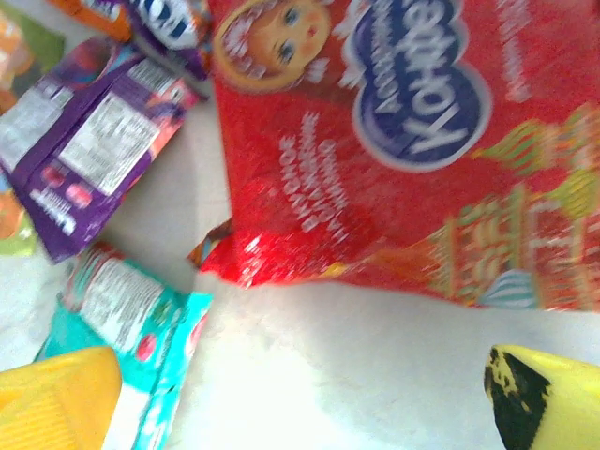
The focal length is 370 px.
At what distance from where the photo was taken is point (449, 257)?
182 millimetres

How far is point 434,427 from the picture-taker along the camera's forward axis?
8.42 inches

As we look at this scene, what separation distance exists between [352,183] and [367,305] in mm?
91

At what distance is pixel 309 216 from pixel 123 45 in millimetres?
230

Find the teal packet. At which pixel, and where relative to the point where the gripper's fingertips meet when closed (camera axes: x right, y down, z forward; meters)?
[122, 300], offset (-0.119, 0.015, 0.156)

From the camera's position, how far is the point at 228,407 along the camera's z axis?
25.7 cm

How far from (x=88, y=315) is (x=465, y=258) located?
24.8 cm

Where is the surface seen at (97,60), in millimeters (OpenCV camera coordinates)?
(-151, -127, 280)

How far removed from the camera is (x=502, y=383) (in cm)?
8.6

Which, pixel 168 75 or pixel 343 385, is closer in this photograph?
pixel 343 385

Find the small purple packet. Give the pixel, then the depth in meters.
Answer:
(89, 141), 0.266 meters

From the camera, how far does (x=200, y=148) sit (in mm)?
284

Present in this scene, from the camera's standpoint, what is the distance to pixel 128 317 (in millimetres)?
243

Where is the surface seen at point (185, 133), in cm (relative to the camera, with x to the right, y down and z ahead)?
(-8.7, -7.3, 29.0)

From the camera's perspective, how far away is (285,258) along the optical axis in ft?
0.64

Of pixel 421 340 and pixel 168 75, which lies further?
pixel 168 75

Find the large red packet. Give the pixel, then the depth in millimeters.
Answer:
[394, 141], 176 millimeters

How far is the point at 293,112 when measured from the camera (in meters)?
0.19

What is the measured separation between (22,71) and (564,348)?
436mm

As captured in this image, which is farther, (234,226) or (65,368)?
(234,226)
